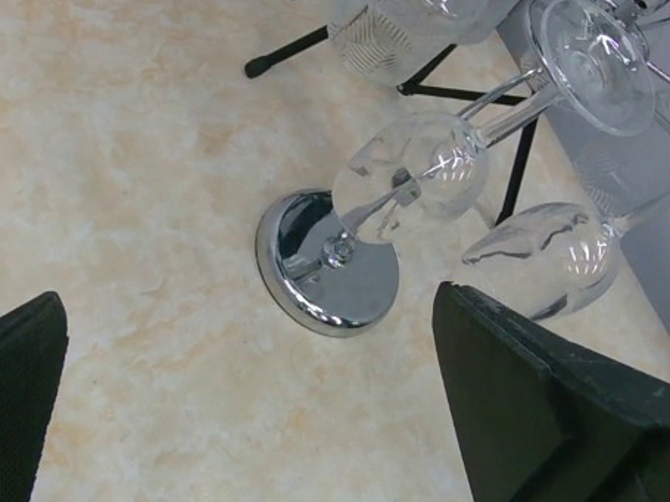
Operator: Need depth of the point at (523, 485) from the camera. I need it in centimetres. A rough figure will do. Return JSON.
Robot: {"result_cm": 11}
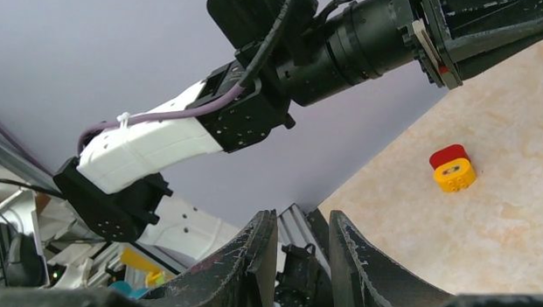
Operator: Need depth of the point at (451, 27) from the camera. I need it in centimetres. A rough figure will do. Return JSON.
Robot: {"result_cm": 24}
